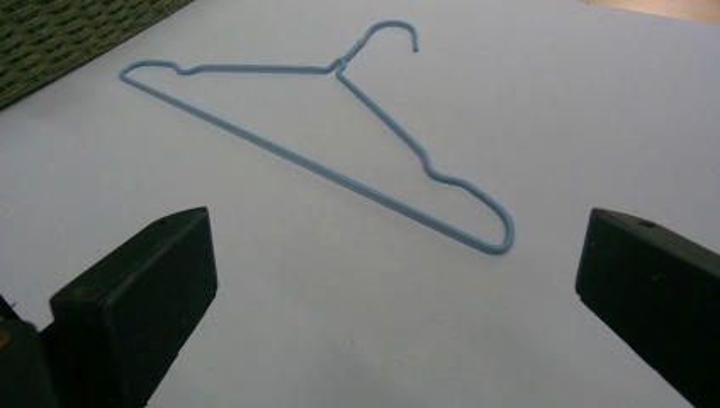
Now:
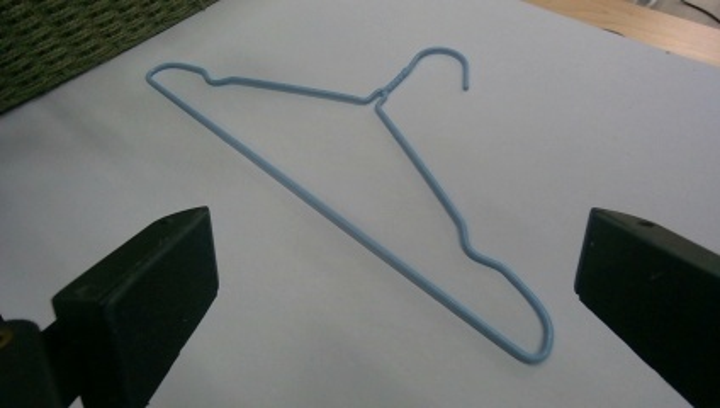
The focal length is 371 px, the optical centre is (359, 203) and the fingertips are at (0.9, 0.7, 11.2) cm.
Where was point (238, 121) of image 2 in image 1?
[213, 101]
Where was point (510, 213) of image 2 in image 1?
[466, 141]
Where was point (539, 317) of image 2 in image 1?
[500, 217]
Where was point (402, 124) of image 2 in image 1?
[362, 84]
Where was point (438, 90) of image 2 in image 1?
[392, 55]
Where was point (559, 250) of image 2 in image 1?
[513, 164]
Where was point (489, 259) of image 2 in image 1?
[452, 177]
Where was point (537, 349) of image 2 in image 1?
[501, 241]
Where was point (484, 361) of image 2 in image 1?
[455, 258]
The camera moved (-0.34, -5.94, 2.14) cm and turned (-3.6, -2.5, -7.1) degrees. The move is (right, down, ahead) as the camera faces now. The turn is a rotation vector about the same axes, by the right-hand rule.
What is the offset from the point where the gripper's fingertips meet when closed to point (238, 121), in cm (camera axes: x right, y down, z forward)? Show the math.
Same point in image 1: (213, 101)
Lens distortion: small
Without the rotation = (213, 101) rotated by (3.6, 2.5, 7.1) degrees = (244, 61)
Shift in y = 61 − 121 = -60 px
Pixels from centre = 61 − 203 = -142 px
Depth = (focal length × move down − pixels from centre × move ahead) / shift = (371 × (-5.94) − (-142) × 2.14) / (-60) = (-2203.74 − (-303.88)) / (-60) = -1899.86 / (-60) = 31.7 cm
Right of the camera = (x − centre x) × depth / focal length = (238 − 359) × 31.7 / 371 = -10.3 cm
Down from the camera = (y − centre y) × depth / focal length = (121 − 203) × 31.7 / 371 = -7.0 cm
Offset = (right, down, depth) − fingertips = (-10.3, -7.0, 31.7) − (0.9, 0.7, 11.2) = (-11.2, -7.7, 20.5) cm
Is that point where the fingertips would close? no
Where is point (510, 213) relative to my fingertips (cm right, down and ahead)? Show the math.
Same point in image 1: (466, 141)
Lens distortion: small
Without the rotation = (466, 141) rotated by (3.6, 2.5, 7.1) degrees = (494, 131)
Shift in y = 131 − 213 = -82 px
Pixels from centre = 131 − 203 = -72 px
Depth = (focal length × move down − pixels from centre × move ahead) / shift = (371 × (-5.94) − (-72) × 2.14) / (-82) = (-2203.74 − (-154.08)) / (-82) = -2049.66 / (-82) = 25.0 cm
Right of the camera = (x − centre x) × depth / focal length = (510 − 359) × 25.0 / 371 = 10.2 cm
Down from the camera = (y − centre y) × depth / focal length = (213 − 203) × 25.0 / 371 = 0.7 cm
Offset = (right, down, depth) − fingertips = (10.2, 0.7, 25.0) − (0.9, 0.7, 11.2) = (9.3, 0.0, 13.8) cm
Is that point where the fingertips would close? no
